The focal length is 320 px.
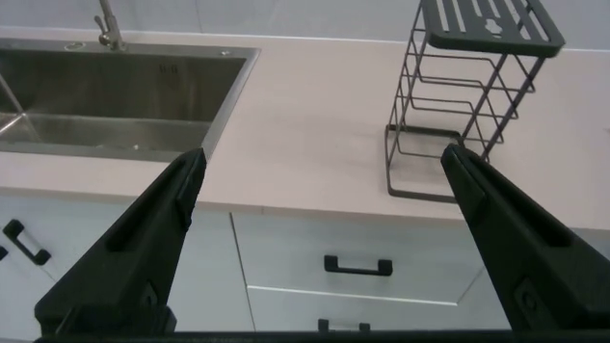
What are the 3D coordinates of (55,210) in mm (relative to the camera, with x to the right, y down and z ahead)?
(-338, 53, 420)

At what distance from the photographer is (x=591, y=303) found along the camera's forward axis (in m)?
0.063

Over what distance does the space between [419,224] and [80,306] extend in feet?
1.143

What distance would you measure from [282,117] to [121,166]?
9.40 inches

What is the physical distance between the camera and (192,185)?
0.363 feet

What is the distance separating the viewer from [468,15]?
0.292m

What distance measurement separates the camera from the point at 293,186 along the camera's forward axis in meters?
0.384

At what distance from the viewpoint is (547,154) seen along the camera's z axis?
1.476 feet

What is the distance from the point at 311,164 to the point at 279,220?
8.5cm

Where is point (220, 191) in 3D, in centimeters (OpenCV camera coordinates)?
(-10.1, 2.3, 37.3)

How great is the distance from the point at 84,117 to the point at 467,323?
3.173 feet

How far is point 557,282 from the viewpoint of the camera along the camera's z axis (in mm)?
69

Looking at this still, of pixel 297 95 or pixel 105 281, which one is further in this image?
pixel 297 95

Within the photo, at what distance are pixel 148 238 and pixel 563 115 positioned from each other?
67.7 cm

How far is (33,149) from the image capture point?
42.9 cm

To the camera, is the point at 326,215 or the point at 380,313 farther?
the point at 380,313

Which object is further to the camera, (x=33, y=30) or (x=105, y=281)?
(x=33, y=30)

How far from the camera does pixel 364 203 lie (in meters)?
0.365

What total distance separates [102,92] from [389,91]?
2.157ft

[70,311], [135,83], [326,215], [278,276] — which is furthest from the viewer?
[135,83]

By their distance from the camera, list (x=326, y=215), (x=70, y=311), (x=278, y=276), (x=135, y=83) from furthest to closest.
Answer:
(x=135, y=83)
(x=278, y=276)
(x=326, y=215)
(x=70, y=311)

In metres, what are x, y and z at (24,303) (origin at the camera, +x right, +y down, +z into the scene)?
(-0.581, 0.275, 0.639)

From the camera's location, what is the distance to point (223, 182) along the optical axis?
38.5cm
